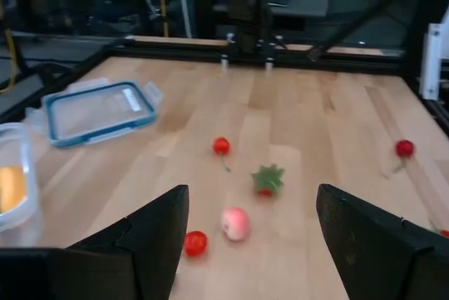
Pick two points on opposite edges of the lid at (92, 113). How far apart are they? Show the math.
Physical span ≈ 18.7 cm
Edge pixels: (45, 121), (157, 103)
Span in pixels = √((157 - 45)² + (121 - 103)²) = 113 px
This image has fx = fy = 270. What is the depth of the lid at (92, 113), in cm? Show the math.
Depth = focal length · physical span / span in pixels = 270 · 18.7 / 113 = 44.7 cm
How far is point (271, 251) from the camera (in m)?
0.276
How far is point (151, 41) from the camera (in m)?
0.762
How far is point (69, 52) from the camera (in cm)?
323.9
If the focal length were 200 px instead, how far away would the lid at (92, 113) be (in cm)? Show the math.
Depth = focal length · physical span / span in pixels = 200 · 18.7 / 113 = 33.1 cm
